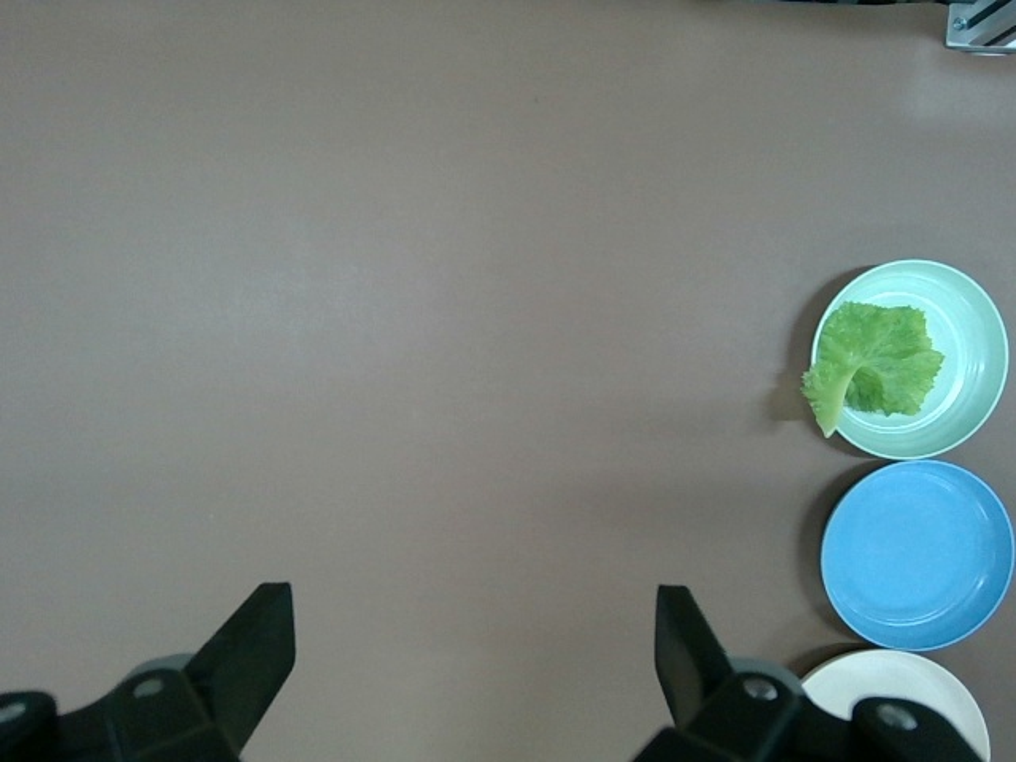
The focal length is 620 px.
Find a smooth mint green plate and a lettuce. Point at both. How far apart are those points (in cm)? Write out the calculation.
Smooth mint green plate: at (961, 313), depth: about 61.6 cm
Lettuce: at (877, 364), depth: about 60.6 cm
Difference in the image plane: about 10.6 cm
Depth difference = 61.6 - 60.6 = 1.0 cm
Total distance = sqrt(difference in the image plane^2 + depth difference^2) = sqrt(10.6^2 + 1.0^2) = 10.6 cm
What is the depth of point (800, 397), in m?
0.633
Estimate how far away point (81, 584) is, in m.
0.625
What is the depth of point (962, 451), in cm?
63.9
